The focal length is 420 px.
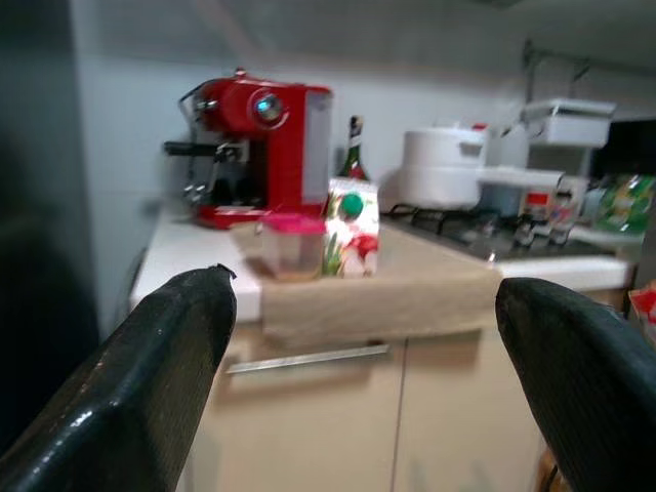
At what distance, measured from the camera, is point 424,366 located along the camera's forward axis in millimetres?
591

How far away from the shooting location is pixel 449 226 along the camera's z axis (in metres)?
0.846

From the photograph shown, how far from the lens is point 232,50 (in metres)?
0.896

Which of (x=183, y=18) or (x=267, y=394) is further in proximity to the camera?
(x=183, y=18)

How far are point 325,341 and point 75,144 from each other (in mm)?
621

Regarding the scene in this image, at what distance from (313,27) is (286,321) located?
2.449 feet

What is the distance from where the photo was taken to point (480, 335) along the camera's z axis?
0.616 metres

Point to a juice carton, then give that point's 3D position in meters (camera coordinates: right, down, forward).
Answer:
[351, 229], at (0.020, -0.023, 0.515)

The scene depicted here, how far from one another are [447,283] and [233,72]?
67.0cm

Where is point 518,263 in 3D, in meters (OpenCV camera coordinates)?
(0.290, 0.026, 0.658)

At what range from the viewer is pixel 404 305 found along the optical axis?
523 millimetres

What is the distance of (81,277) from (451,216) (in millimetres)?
746

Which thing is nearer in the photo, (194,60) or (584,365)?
(584,365)

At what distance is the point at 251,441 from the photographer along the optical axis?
51.2cm

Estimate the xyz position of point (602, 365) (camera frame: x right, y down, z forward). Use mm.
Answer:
(41, 18, 64)

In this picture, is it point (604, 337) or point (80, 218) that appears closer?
point (604, 337)

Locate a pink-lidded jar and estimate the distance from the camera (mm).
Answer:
(289, 245), 468 mm

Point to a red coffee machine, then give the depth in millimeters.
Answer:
(261,144), 802 millimeters

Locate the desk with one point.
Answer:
(196, 251)

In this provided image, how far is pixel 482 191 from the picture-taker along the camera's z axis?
966 millimetres

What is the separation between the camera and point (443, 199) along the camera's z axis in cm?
89.2
